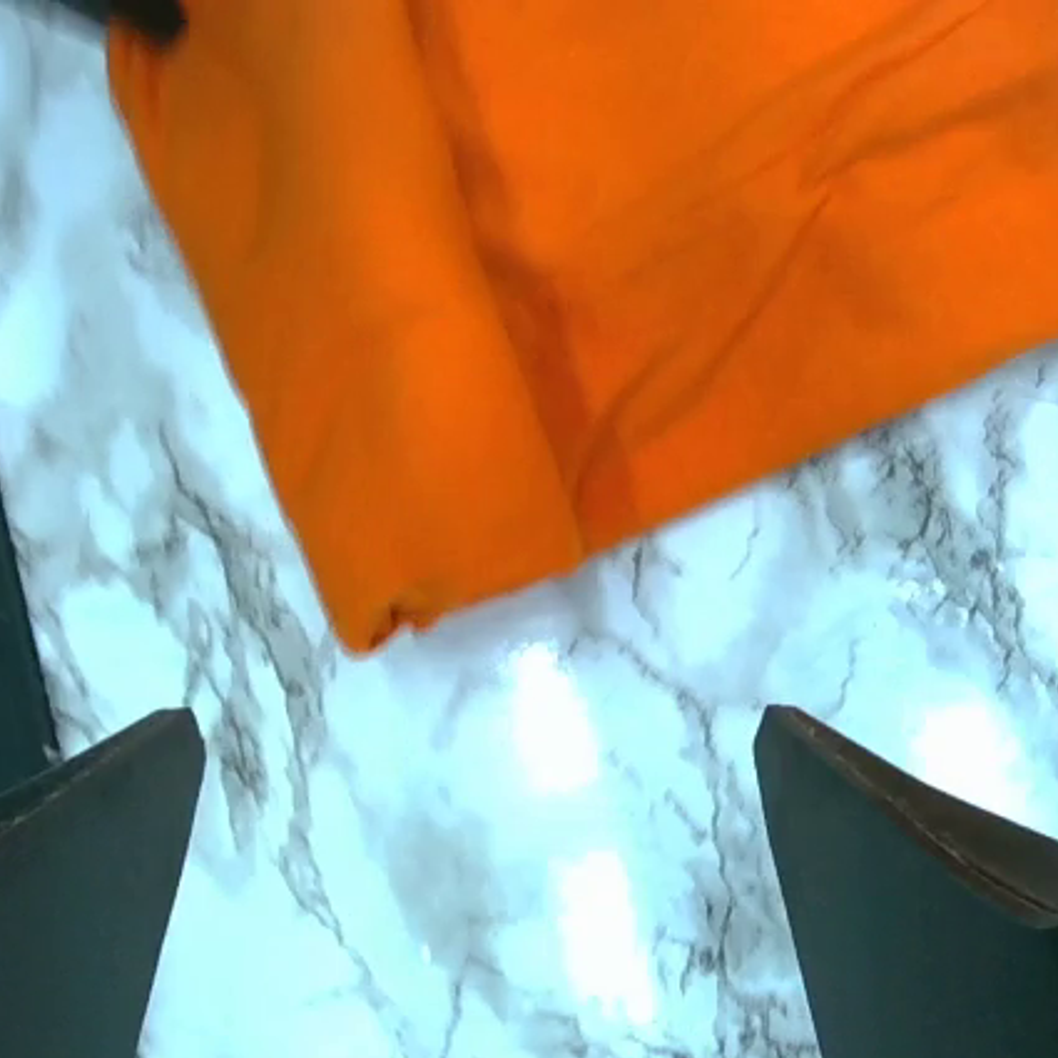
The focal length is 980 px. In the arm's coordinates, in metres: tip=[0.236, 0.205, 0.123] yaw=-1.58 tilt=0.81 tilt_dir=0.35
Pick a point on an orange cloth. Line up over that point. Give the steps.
Orange cloth: pixel (548, 267)
Spot straight below the gripper: (641, 625)
Gap right in the picture ≈ -0.023 m
Gap up in the picture ≈ 0.091 m
Picture right, in the arm's axes = (cos(yaw), sin(yaw)) = (cos(-1.58), sin(-1.58)) = (-0.009, -1.000)
Picture up, in the arm's axes = (-sin(yaw), cos(yaw)) = (1.000, -0.009)
Move = gap right × picture right + gap up × picture up = -0.023 × (-0.009, -1.000) + 0.091 × (1.000, -0.009) = (0.091, 0.022) m
Goal = tip + move = (0.236, 0.205) + (0.091, 0.022) = (0.327, 0.227) m
Length of the move = √(0.091² + 0.022²) = 0.094 m
Lined up before moving (within 0.02 m)? 0.094 ≥ 0.02, so no
